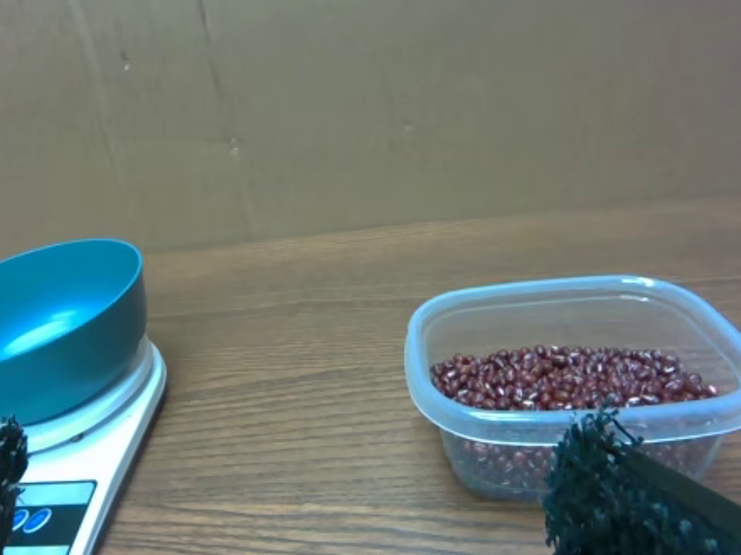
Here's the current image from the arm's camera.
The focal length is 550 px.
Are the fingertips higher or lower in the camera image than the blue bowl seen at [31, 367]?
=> lower
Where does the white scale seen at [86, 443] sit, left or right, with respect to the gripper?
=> left
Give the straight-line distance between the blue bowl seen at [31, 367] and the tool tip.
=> approx. 26.8 centimeters
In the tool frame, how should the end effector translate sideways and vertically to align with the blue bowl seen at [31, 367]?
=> left 15.2 centimeters, down 12.1 centimeters
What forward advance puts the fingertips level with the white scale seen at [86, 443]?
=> approx. 19.2 centimeters
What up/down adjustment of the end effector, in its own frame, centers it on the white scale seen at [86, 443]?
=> down 18.5 centimeters
